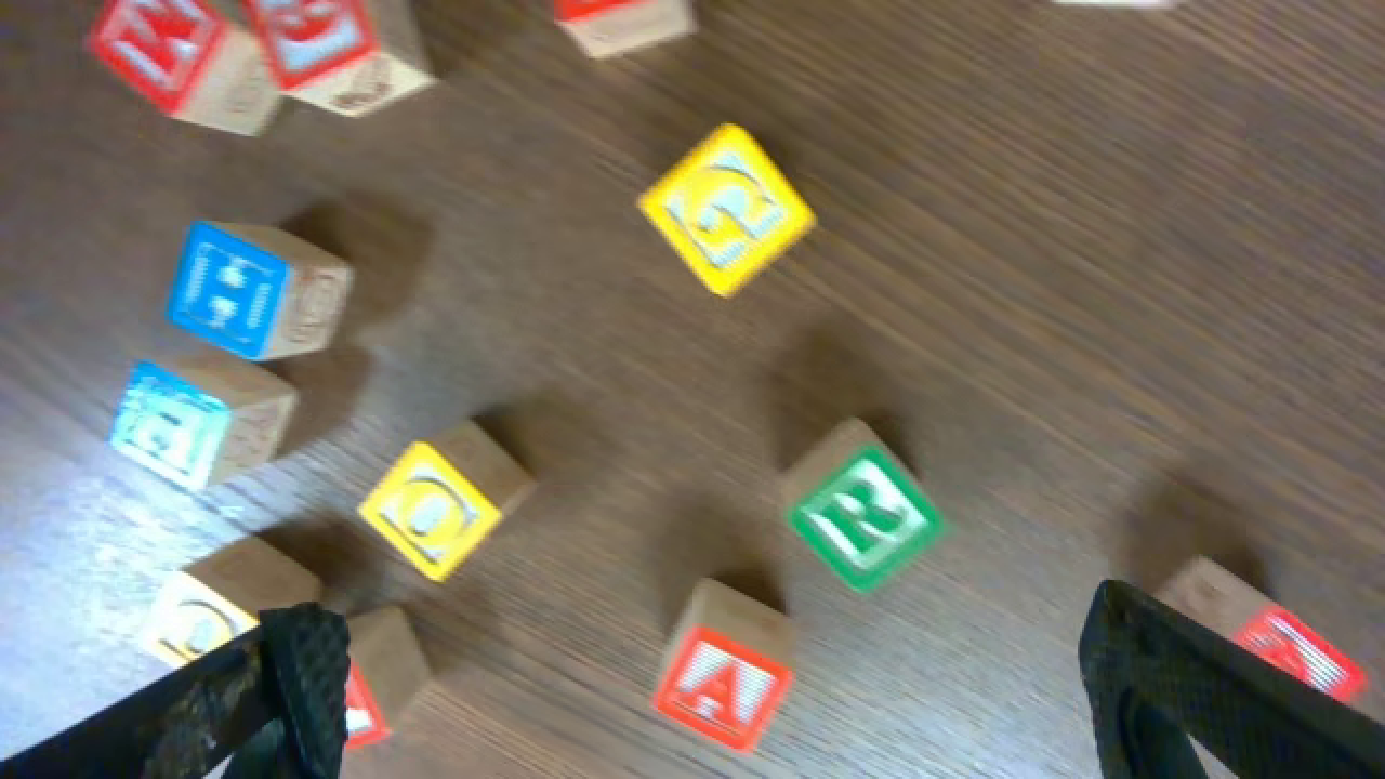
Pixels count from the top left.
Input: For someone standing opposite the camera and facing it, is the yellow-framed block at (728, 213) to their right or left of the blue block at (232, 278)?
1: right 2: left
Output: 2: left
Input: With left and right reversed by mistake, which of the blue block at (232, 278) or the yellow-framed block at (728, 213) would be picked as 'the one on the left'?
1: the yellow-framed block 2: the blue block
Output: 1: the yellow-framed block
